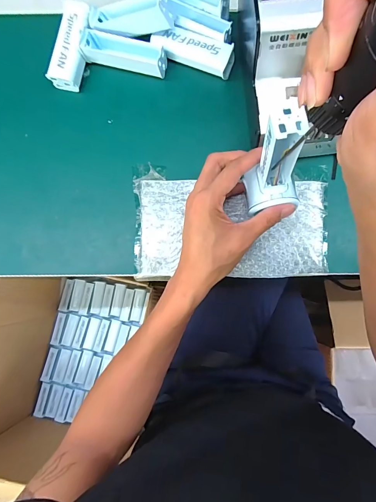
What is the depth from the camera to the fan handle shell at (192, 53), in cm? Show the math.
Opposite edges: (151, 35), (233, 64)
True size parallel to the image plane ≈ 10.9 cm
Size in pixels = √((233 - 151)² + (64 - 35)²) = 87 px
Focal length ≈ 300 px
Depth = focal length × true size / size in pixels = 300 × 10.9 / 87 = 37.6 cm
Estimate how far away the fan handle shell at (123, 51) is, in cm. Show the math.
Opposite edges: (80, 43), (167, 63)
True size parallel to the image plane ≈ 11.2 cm
Size in pixels = √((167 - 80)² + (63 - 43)²) = 89 px
Depth = focal length × true size / size in pixels = 300 × 11.2 / 89 = 37.8 cm
